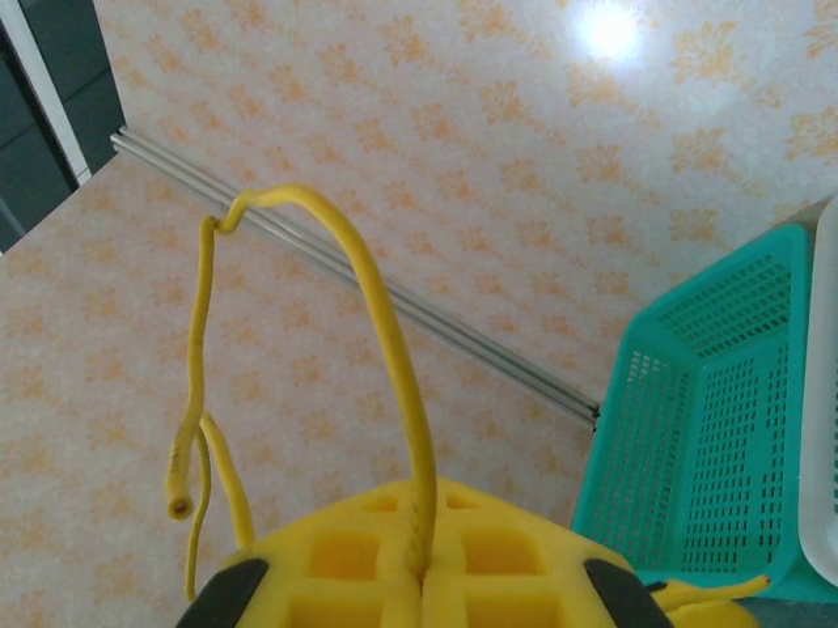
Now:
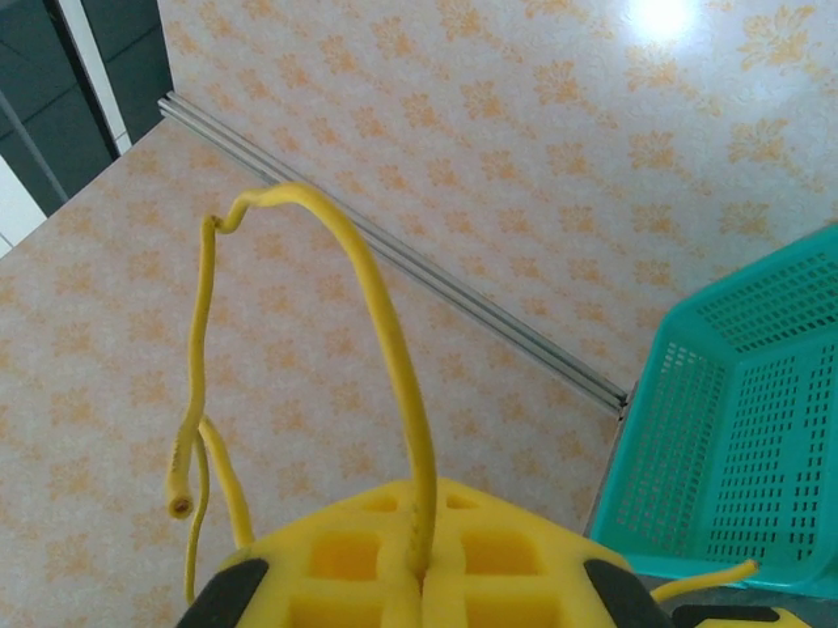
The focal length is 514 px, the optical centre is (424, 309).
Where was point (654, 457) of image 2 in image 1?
[624, 467]
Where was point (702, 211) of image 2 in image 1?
[653, 220]
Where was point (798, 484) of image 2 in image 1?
[764, 486]
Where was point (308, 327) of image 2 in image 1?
[274, 357]
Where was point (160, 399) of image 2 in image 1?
[120, 441]
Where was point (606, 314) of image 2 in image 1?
[572, 327]
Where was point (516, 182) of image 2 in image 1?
[472, 201]
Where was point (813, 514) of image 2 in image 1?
[779, 515]
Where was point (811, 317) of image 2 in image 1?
[765, 318]
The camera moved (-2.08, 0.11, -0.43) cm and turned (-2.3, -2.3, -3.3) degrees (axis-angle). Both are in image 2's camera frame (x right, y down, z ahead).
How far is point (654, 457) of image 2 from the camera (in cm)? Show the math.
Same point in image 1: (624, 467)
Lens distortion: small
Corrected for the turn = (624, 467) rotated by (2.3, 2.3, 3.3) degrees = (637, 459)
Parallax in x = 637 - 654 = -17 px
Pixels from centre = 637 - 424 = 213 px
Depth = (focal length * move right - pixels from centre * move ahead) / parallax = (514 * (-2.08) - 213 * (-0.43)) / (-17) = (-1069.12 - (-91.59)) / (-17) = -977.53 / (-17) = 57.5 cm
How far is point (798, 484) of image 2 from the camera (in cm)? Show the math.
Same point in image 1: (764, 486)
Lens distortion: small
Corrected for the turn = (764, 486) rotated by (2.3, 2.3, 3.3) degrees = (779, 488)
Parallax in x = 779 - 798 = -19 px
Pixels from centre = 779 - 424 = 355 px
Depth = (focal length * move right - pixels from centre * move ahead) / parallax = (514 * (-2.08) - 355 * (-0.43)) / (-19) = (-1069.12 - (-152.65)) / (-19) = -916.47 / (-19) = 48.2 cm
